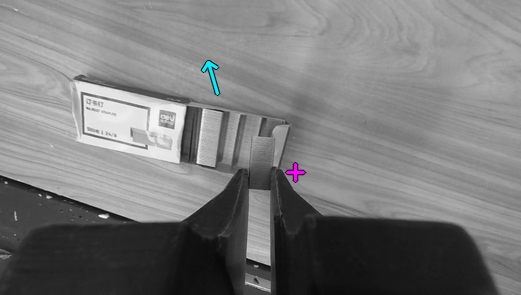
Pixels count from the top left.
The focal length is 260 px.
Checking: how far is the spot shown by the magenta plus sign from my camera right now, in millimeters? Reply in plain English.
Estimated at 171 mm.
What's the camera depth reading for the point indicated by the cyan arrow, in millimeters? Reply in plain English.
I'd estimate 152 mm.
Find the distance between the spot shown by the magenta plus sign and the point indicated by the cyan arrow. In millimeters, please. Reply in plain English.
That's roughly 86 mm.
